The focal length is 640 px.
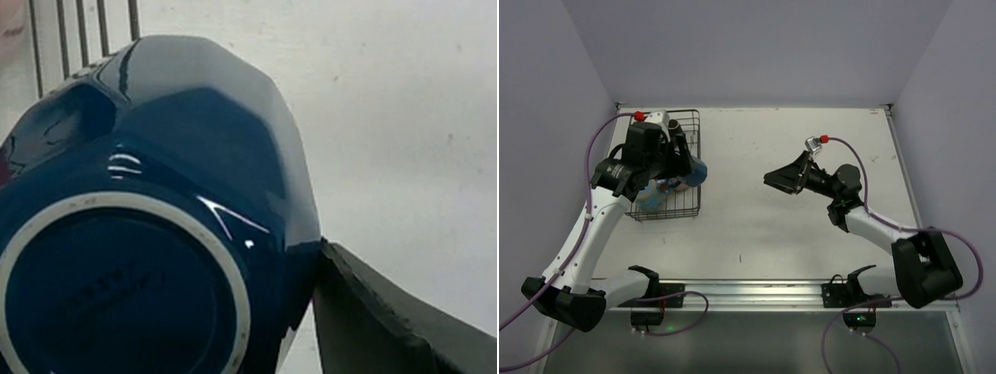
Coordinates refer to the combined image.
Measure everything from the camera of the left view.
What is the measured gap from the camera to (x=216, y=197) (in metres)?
0.111

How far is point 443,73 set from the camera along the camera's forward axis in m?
0.474

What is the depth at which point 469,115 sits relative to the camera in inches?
19.07

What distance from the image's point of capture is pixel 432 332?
0.299 feet

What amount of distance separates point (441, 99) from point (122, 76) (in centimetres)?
37.4

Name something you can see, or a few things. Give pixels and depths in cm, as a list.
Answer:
- dark blue cup (143, 241): 10.9 cm

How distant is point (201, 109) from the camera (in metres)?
0.134

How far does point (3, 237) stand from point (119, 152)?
2.5 centimetres

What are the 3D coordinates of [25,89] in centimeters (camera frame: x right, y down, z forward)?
(-13.3, -5.8, 36.9)

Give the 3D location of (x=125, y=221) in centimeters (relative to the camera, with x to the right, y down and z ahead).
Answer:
(-2.1, 0.6, 10.7)

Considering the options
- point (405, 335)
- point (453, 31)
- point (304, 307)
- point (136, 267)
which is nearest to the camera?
point (405, 335)

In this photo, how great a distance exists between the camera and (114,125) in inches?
4.41

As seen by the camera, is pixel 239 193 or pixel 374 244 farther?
pixel 374 244

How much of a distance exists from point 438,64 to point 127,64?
14.26 inches

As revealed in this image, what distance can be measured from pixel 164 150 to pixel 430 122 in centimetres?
39.0

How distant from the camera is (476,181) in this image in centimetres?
49.0

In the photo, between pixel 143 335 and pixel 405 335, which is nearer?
pixel 405 335

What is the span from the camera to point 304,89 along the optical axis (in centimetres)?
43.5
